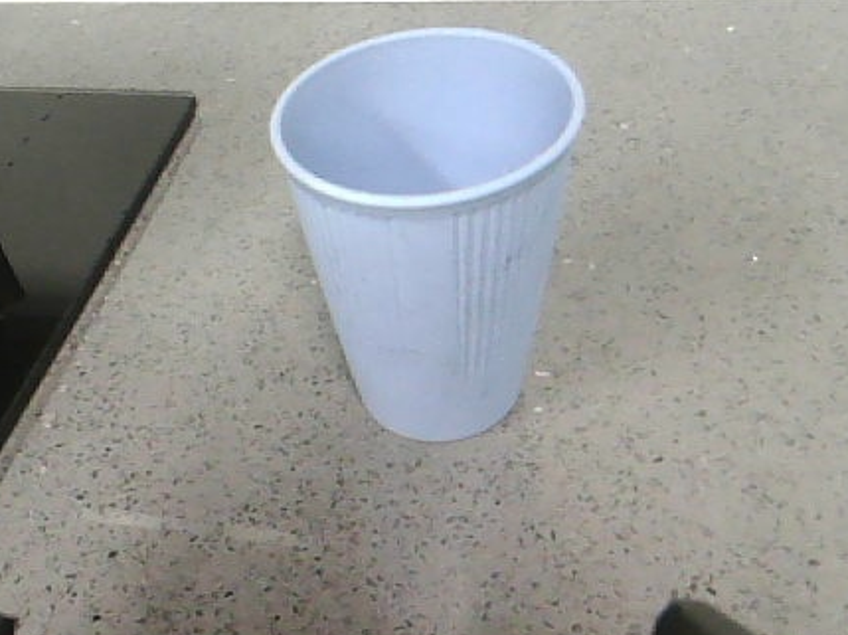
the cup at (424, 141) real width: 7 cm
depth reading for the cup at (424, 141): 30 cm
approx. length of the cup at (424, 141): 12 cm
